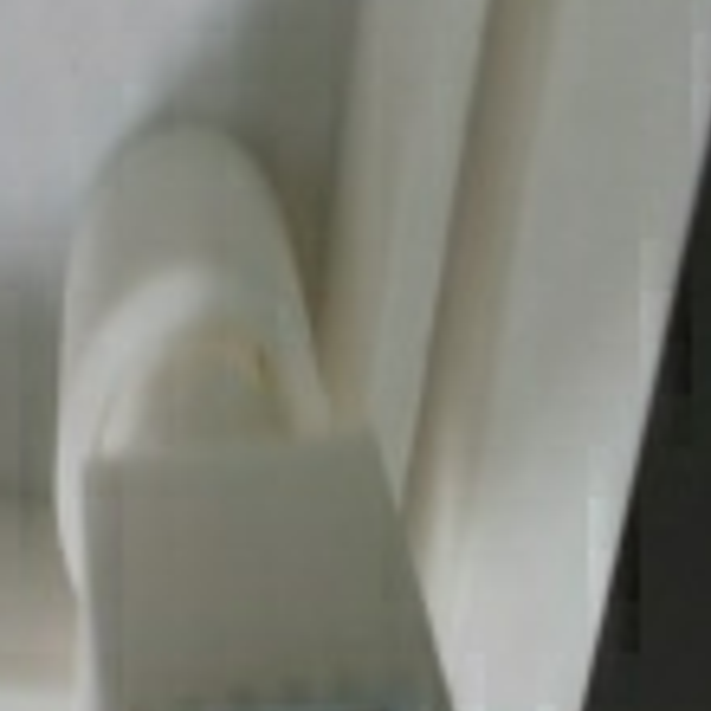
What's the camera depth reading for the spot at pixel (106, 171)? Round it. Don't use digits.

fourteen centimetres

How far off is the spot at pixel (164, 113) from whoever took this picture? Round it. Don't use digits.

fourteen centimetres

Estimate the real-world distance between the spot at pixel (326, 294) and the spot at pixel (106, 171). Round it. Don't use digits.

three centimetres

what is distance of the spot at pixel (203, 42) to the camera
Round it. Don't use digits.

fourteen centimetres

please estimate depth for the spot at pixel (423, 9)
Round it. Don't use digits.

thirteen centimetres

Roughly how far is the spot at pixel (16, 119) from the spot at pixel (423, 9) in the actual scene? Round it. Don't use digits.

five centimetres

